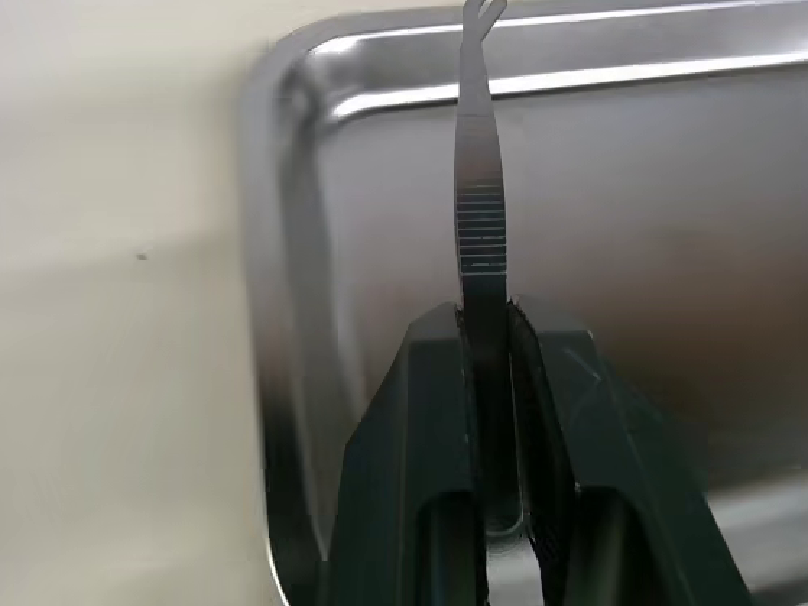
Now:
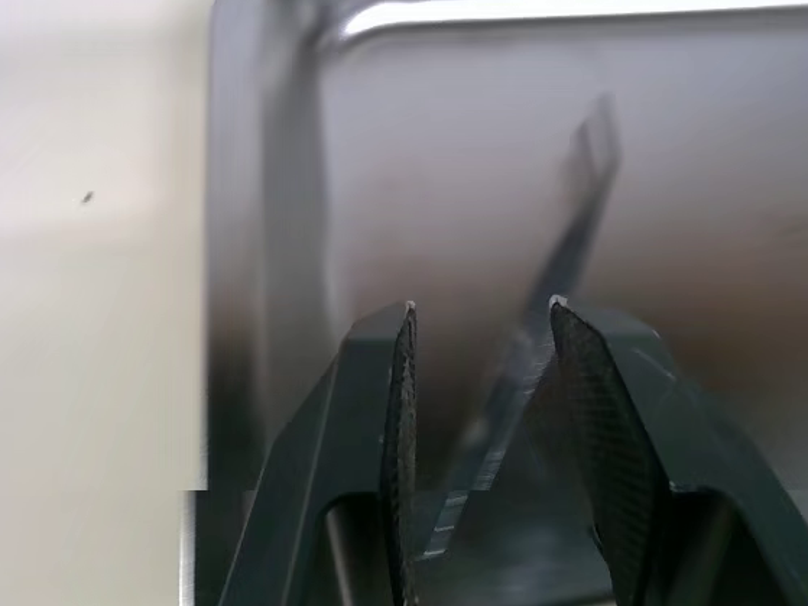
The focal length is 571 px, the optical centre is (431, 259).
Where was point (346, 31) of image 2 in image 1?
[335, 115]
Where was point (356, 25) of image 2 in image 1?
[342, 110]
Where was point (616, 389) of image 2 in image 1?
on the gripper
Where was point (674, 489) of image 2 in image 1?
on the gripper
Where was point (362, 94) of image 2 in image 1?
[349, 165]
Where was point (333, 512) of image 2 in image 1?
on the gripper
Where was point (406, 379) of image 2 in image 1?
on the gripper
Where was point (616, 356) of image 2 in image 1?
on the gripper
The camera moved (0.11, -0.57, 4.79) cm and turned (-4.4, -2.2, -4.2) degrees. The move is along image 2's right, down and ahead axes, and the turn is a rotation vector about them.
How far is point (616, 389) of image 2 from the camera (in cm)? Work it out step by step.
Same point in image 1: it moves with the camera, so can't triangulate
Estimated depth: about 6.9 cm
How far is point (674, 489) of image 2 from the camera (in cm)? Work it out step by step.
Same point in image 1: it moves with the camera, so can't triangulate
Estimated depth: about 5.7 cm
